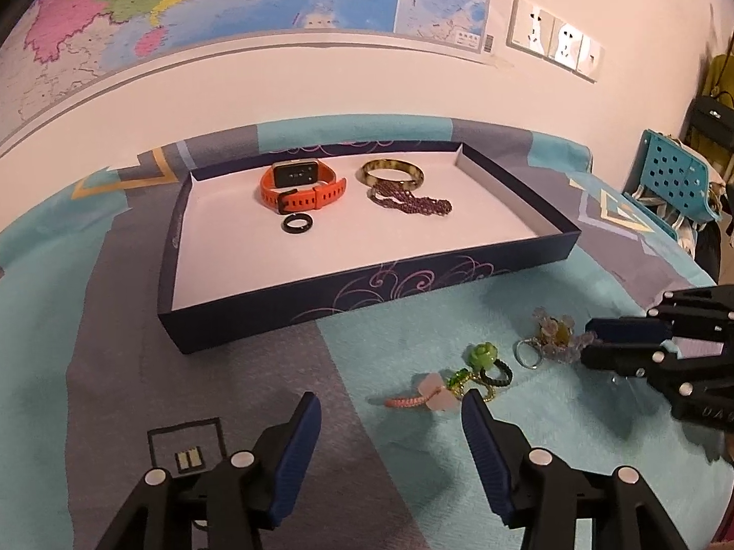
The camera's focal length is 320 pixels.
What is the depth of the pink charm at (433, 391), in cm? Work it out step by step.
Physical size ≈ 2.0 cm
Endpoints: (424, 377), (447, 411)
Size in pixels = sqrt((447 - 424)^2 + (411 - 377)^2) = 41 px
Distance = focal length * physical size / size in pixels = 320 * 2.0 / 41 = 15.6 cm
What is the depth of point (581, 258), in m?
0.250
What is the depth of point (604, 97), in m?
0.420
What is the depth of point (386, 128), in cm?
33.7
